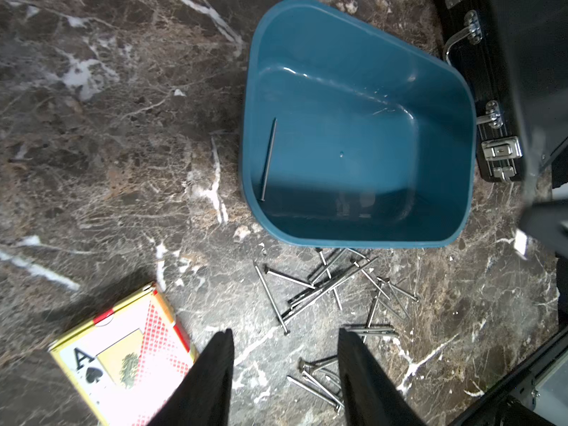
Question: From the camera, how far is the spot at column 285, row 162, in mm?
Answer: 232 millimeters

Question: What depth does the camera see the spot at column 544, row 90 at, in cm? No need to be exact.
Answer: 31 centimeters

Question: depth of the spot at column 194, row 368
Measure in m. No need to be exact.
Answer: 0.08 meters

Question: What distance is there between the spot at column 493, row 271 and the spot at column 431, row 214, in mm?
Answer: 226 millimeters

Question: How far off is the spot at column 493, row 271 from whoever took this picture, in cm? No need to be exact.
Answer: 39 centimeters

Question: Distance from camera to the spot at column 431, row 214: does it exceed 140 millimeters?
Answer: yes

